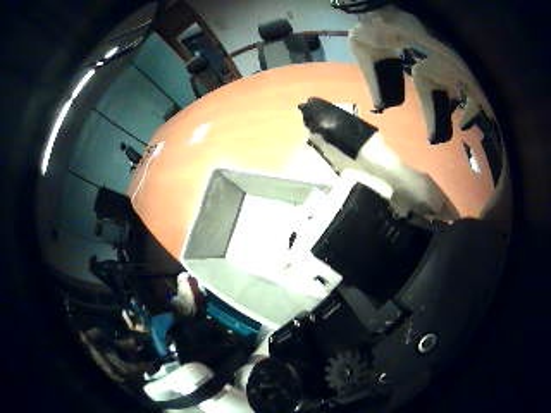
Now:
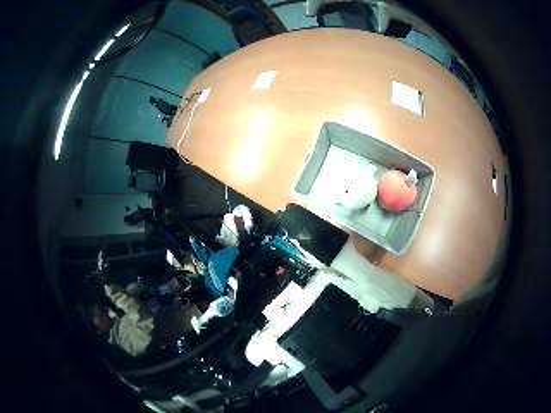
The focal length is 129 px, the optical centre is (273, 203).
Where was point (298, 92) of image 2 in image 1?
[225, 141]
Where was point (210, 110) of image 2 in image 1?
[160, 165]
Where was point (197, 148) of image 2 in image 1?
[146, 204]
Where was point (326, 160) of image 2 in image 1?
[241, 213]
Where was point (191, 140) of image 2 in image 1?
[143, 194]
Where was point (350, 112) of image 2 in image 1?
[270, 153]
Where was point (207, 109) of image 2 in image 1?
[158, 163]
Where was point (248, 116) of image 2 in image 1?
[183, 171]
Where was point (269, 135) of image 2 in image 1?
[195, 190]
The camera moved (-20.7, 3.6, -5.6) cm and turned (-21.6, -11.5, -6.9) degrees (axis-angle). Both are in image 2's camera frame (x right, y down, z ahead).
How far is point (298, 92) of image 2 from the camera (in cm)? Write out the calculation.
Match in image 1: (225, 141)
Lens distortion: too large to triangulate
Estimated depth ≈ 50.8 cm
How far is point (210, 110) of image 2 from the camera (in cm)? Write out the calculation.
Match in image 1: (160, 165)
Lens distortion: too large to triangulate
Estimated depth ≈ 88.2 cm
